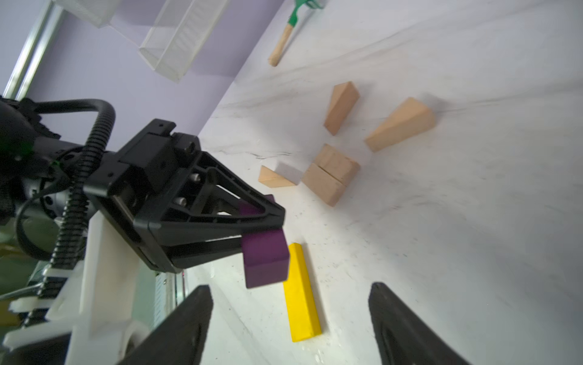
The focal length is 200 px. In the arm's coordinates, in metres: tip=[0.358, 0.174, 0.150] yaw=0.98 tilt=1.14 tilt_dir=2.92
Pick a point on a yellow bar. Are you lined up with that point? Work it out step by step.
Yellow bar: at (304, 322)
Spot straight below the gripper: (381, 305)
Error right in the picture: about -0.076 m
Error up in the picture: about -0.014 m
Picture right, in the arm's axes = (cos(yaw), sin(yaw)) = (cos(0.98), sin(0.98)) = (0.557, 0.830)
Picture up, in the arm's axes = (-sin(yaw), cos(yaw)) = (-0.830, 0.557)
Move = error right * picture right + error up * picture up = -0.076 * (0.557, 0.830) + (-0.014) * (-0.830, 0.557) = (-0.031, -0.071) m
New position = tip + move = (0.358, 0.174) + (-0.031, -0.071) = (0.327, 0.103) m
Length of the move = sqrt((-0.031)^2 + (-0.071)^2) = 0.077 m
Lined up (within 0.02 m)? 0.077 >= 0.02, so no
